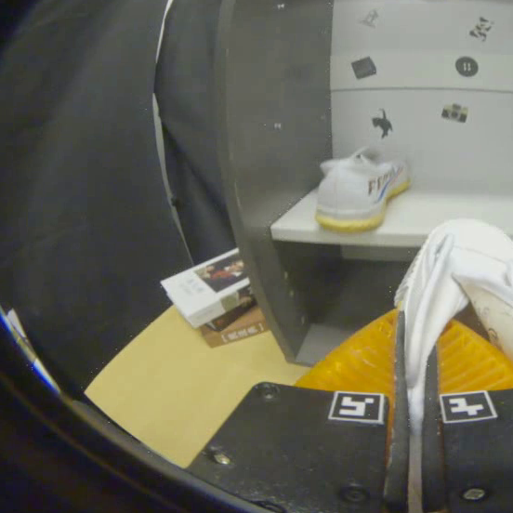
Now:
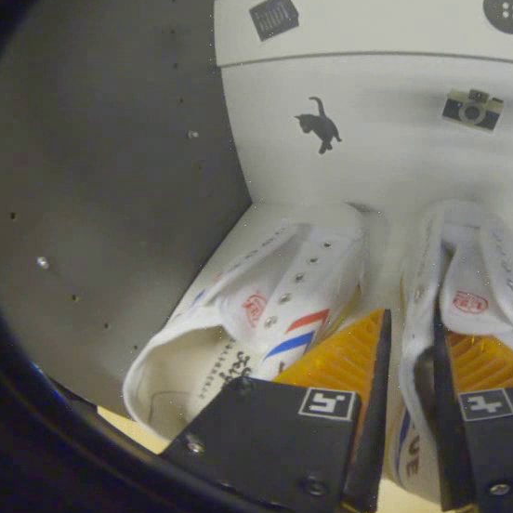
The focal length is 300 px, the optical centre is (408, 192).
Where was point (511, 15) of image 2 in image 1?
[467, 68]
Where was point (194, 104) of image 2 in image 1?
[325, 103]
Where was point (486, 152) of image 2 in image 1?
[462, 133]
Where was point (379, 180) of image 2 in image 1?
[411, 150]
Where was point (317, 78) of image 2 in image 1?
[383, 99]
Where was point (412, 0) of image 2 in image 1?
[425, 65]
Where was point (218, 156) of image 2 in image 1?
[330, 133]
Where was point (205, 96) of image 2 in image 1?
[328, 101]
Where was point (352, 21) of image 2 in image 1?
[399, 74]
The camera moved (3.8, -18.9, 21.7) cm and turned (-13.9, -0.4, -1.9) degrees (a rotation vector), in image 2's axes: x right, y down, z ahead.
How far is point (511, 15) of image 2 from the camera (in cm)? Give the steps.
In image 1: (467, 68)
Lens distortion: too large to triangulate
Estimated depth ≈ 16.8 cm
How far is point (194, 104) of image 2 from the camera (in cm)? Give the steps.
In image 1: (325, 103)
Lens distortion: too large to triangulate
Estimated depth ≈ 16.9 cm
